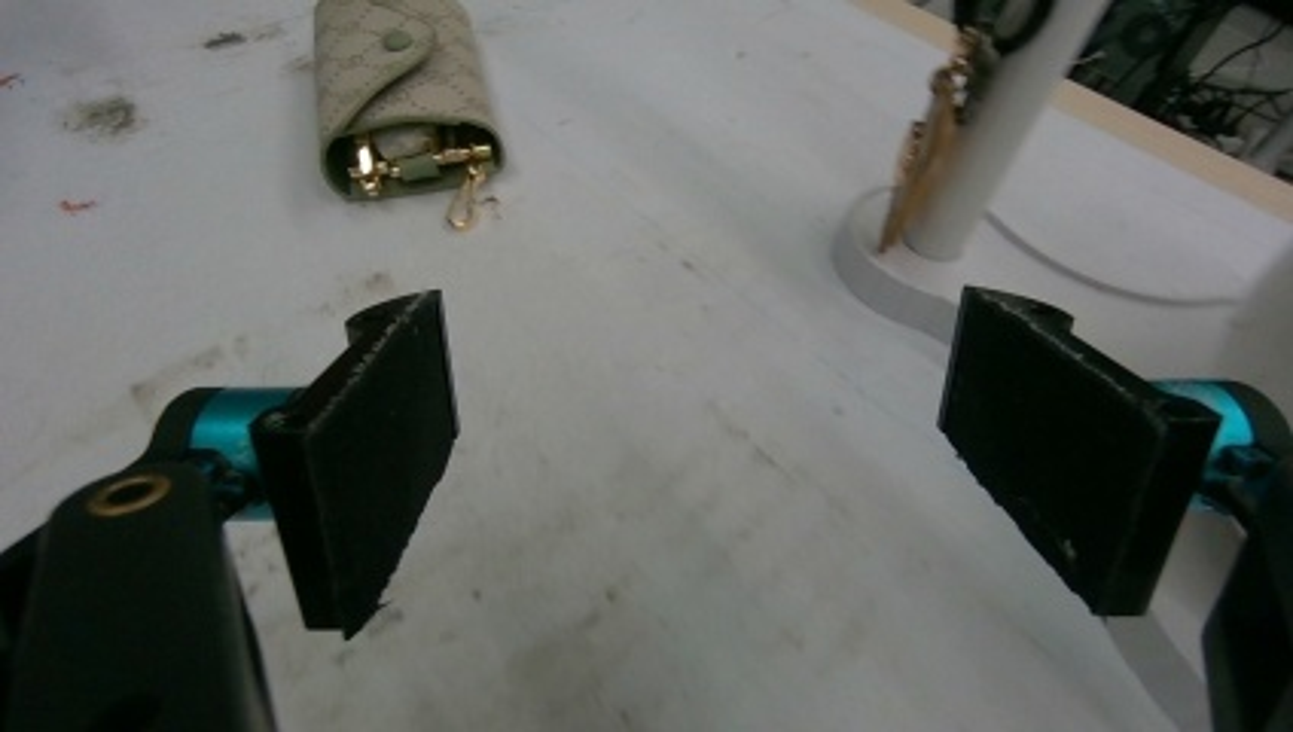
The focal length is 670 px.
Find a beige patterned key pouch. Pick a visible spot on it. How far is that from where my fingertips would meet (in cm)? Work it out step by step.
Where the fingertips would meet: pixel (697, 404), depth ≈ 11.2 cm
Beige patterned key pouch: pixel (407, 117), depth ≈ 21.8 cm
Ahead = object depth - fingertip depth = 21.8 - 11.2 = 10.6 cm
Right of the fingertips ≈ -8.8 cm
Down from the fingertips ≈ -8.8 cm
Distance = sqrt(ahead^2 + right^2 + down^2) = sqrt(10.6^2 + (-8.8)^2 + (-8.8)^2) = 16.3 cm
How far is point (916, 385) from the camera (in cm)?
19.5
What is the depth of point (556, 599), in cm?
15.0
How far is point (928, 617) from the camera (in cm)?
15.3
